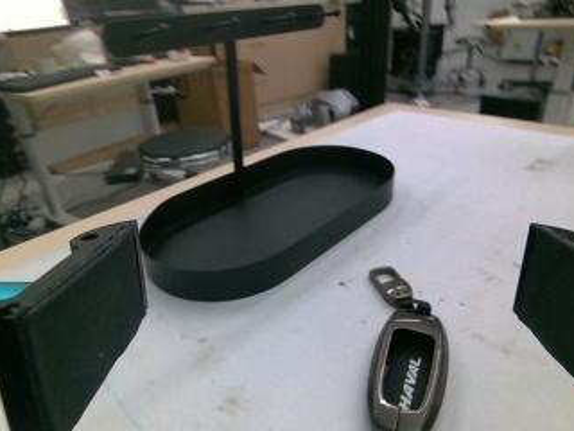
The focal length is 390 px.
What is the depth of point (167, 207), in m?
0.390
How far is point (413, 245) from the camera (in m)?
0.355
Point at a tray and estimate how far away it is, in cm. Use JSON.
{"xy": [230, 236], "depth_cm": 38.6}
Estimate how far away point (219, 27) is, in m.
0.338
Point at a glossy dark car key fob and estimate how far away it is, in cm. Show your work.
Pixel: (409, 358)
Opposite edges: (377, 348), (447, 351)
Span in pixels = sqrt((447 - 377)^2 + (351 - 348)^2) = 70 px
Actual span: about 4.0 cm
Distance from the camera = focal length * actual span / span in pixels = 390 * 4.0 / 70 = 22.3 cm
